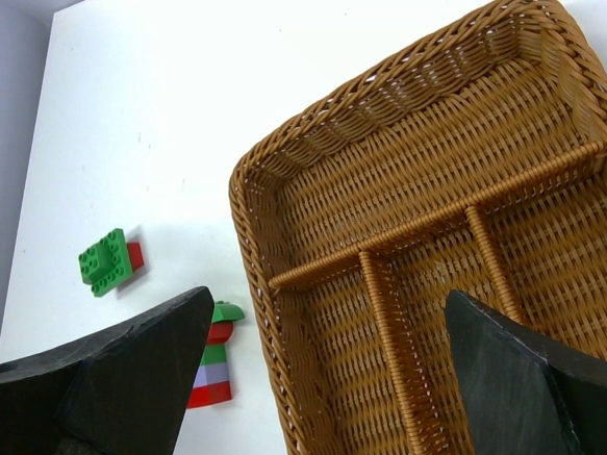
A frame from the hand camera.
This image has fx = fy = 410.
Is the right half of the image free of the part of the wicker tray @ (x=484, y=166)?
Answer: no
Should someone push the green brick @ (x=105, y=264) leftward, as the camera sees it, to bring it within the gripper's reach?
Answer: no
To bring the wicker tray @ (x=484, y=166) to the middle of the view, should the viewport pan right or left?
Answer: right
